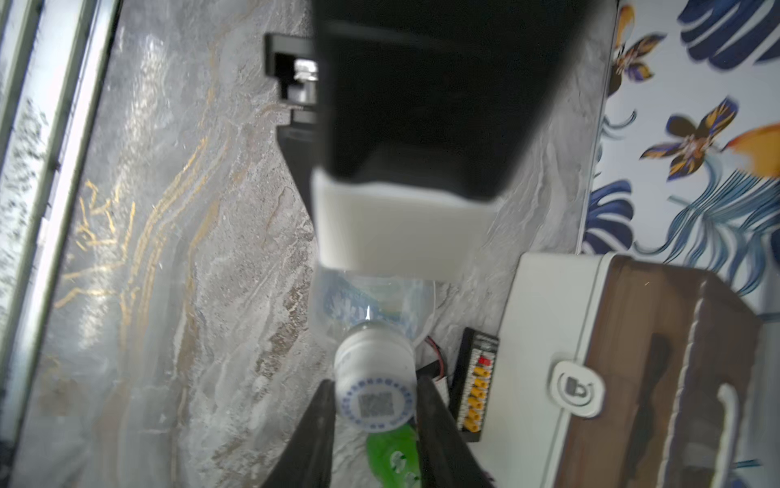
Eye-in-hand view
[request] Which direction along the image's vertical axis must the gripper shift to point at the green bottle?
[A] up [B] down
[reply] [B]
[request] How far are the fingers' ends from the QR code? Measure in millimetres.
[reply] 8 mm
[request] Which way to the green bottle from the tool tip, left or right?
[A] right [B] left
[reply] [A]
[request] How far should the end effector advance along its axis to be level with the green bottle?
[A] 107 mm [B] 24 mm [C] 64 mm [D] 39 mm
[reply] [A]
